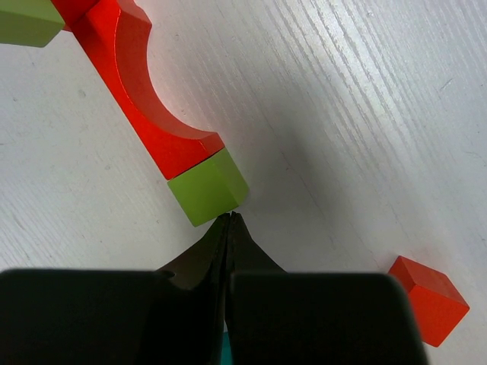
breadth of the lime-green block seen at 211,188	3.3 cm
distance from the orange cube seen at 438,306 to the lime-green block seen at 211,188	11.1 cm
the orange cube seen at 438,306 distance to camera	12.7 cm
